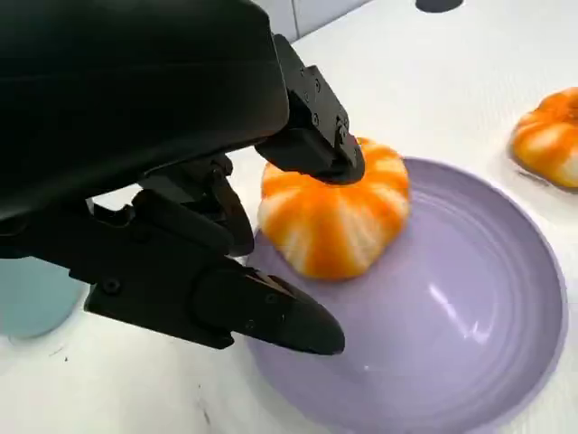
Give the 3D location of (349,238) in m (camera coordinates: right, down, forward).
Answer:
(0.035, 0.012, 0.223)

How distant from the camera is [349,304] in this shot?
24.7 centimetres

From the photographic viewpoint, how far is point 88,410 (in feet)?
0.805

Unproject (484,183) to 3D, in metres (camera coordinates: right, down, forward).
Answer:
(0.137, -0.025, 0.254)

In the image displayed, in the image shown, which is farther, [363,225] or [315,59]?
[315,59]

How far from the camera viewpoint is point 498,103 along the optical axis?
0.326 metres

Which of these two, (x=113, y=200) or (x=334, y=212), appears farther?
(x=113, y=200)

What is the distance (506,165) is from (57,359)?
0.387 metres

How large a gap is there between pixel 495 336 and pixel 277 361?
5.24 inches

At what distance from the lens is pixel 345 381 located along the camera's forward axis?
0.717ft

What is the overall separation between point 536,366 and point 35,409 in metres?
0.328

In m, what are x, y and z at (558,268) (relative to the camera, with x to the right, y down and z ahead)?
(0.157, 0.030, 0.209)

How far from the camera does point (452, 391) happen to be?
7.91 inches

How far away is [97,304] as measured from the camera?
0.257ft

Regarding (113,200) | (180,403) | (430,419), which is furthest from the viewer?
(113,200)

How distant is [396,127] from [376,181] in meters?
0.133

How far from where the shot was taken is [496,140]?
0.995 feet

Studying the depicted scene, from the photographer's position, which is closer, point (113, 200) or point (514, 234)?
point (514, 234)

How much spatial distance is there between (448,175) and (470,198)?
0.024 m

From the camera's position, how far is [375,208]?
225 millimetres

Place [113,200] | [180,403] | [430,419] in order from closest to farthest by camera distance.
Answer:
[430,419], [180,403], [113,200]

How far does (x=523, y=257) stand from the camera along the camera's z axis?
0.227 metres

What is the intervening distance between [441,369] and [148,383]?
195 millimetres
